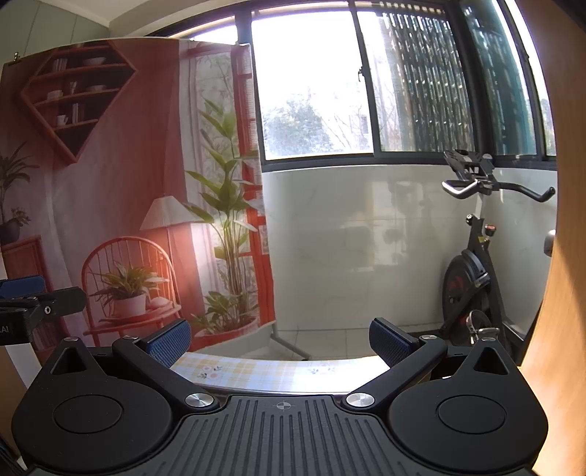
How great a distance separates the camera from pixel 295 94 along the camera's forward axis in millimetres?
1444

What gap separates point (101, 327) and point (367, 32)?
2166 mm

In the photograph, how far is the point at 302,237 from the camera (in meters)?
1.54

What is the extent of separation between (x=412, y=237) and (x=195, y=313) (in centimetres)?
123.8

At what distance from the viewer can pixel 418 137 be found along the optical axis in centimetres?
143.9

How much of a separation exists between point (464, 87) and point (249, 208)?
164.6 cm

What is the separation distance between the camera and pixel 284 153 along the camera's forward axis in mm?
1582

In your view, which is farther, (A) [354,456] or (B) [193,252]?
(B) [193,252]

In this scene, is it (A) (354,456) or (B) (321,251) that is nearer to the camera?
(A) (354,456)

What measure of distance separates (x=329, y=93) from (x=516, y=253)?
1352mm

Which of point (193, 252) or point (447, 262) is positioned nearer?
point (193, 252)

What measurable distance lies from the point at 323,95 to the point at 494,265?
136.9 centimetres

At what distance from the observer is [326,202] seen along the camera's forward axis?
4.845 feet

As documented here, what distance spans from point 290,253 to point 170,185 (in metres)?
0.79

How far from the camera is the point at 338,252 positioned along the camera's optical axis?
5.064ft

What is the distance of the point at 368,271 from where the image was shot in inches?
61.03

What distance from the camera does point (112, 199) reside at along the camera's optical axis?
898 millimetres

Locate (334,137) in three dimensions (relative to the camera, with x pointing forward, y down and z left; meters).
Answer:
(1.501, -0.706, -0.315)

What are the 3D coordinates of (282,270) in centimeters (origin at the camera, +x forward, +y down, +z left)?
(160.0, 8.4, -0.6)

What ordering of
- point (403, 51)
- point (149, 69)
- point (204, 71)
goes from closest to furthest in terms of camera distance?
point (149, 69), point (204, 71), point (403, 51)

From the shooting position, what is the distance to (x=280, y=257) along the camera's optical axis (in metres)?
1.58

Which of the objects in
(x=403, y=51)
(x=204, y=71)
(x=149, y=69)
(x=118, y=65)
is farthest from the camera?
(x=403, y=51)

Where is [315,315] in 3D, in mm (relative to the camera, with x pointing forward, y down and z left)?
(1662, 369, -208)
